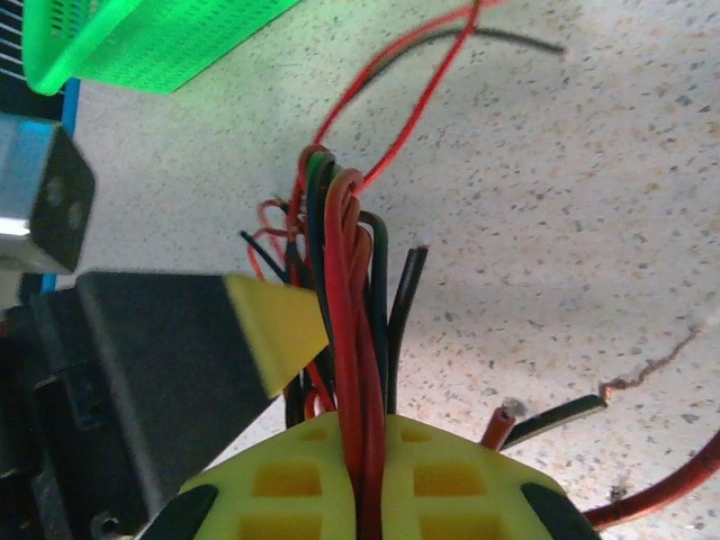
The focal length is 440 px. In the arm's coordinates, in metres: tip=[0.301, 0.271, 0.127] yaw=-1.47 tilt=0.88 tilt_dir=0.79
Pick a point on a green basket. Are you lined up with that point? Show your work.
Green basket: pixel (149, 45)
Going straight down, the gripper lands at: (537, 395)
Offset right in the image ≈ -0.220 m
Offset up in the image ≈ 0.227 m
Image right, in the arm's axes = (cos(yaw), sin(yaw)) = (cos(-1.47), sin(-1.47)) = (0.101, -0.995)
Image up, in the arm's axes = (-sin(yaw), cos(yaw)) = (0.995, 0.101)
Move = offset right × image right + offset up × image up = -0.220 × (0.101, -0.995) + 0.227 × (0.995, 0.101) = (0.204, 0.242) m
Target = tip + move = (0.301, 0.271) + (0.204, 0.242) = (0.505, 0.513) m
Distance to move = √(0.204² + 0.242²) = 0.317 m
Lined up (within 0.02 m)? 0.317 ≥ 0.02, so no
